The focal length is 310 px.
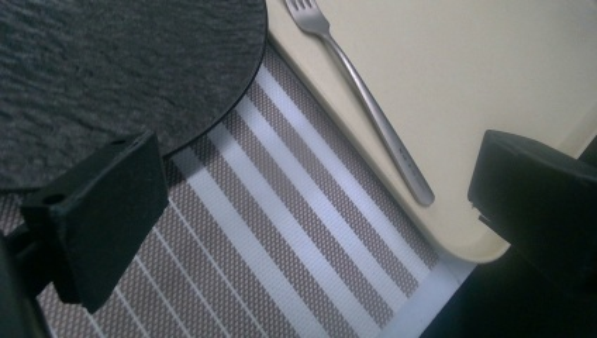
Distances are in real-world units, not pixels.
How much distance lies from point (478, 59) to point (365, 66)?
4.18 inches

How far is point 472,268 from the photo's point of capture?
183 millimetres

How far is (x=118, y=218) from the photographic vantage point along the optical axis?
0.221ft

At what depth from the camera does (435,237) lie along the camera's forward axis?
0.172 m

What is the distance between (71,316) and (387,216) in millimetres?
159

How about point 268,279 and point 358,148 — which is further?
point 358,148

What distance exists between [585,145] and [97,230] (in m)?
0.307

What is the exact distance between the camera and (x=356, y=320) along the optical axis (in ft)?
0.505

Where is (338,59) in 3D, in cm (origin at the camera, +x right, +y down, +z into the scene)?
(2.7, -7.3, 20.4)

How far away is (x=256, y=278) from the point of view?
14.8 centimetres

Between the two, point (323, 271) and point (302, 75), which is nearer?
point (323, 271)

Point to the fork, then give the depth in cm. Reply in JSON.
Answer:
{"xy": [366, 99], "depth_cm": 19.6}

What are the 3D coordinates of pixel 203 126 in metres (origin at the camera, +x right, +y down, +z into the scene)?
(-0.046, -0.021, 0.146)

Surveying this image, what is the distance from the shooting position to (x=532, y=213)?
0.072 m

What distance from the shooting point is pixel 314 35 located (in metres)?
0.211

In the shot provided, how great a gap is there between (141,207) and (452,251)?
16.2cm

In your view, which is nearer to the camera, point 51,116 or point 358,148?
point 51,116

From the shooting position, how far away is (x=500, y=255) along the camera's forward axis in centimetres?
17.9
